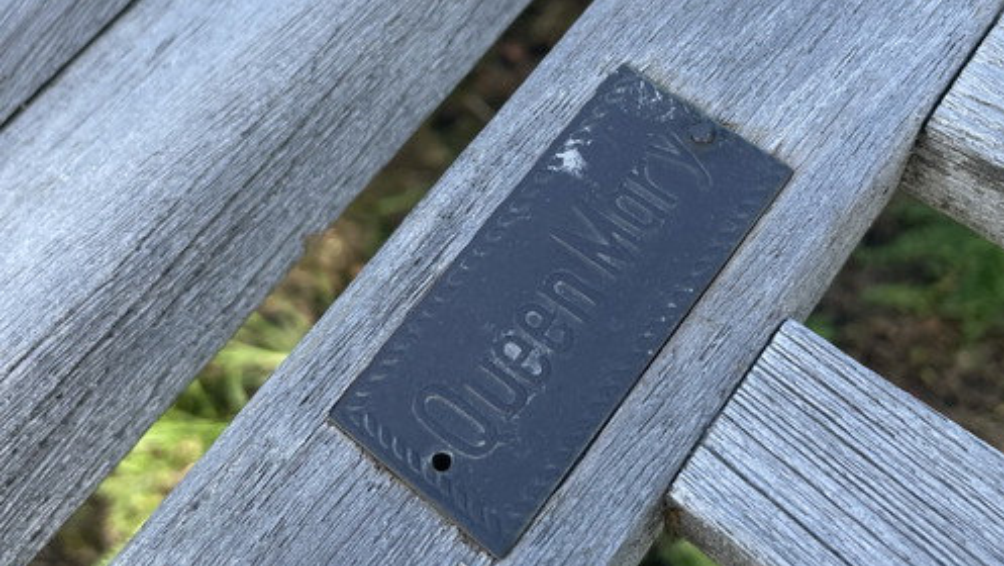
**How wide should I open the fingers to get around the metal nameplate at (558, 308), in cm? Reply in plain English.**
In reality, the metal nameplate at (558, 308) is 3.2 cm wide.

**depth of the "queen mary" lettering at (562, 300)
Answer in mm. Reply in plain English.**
From the viewpoint of this photo, the "queen mary" lettering at (562, 300) is 288 mm away.

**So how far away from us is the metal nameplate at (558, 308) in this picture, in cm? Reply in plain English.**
The camera is separated from the metal nameplate at (558, 308) by 28.8 cm.

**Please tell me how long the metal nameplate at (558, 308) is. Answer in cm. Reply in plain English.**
The length of the metal nameplate at (558, 308) is about 7.0 cm.

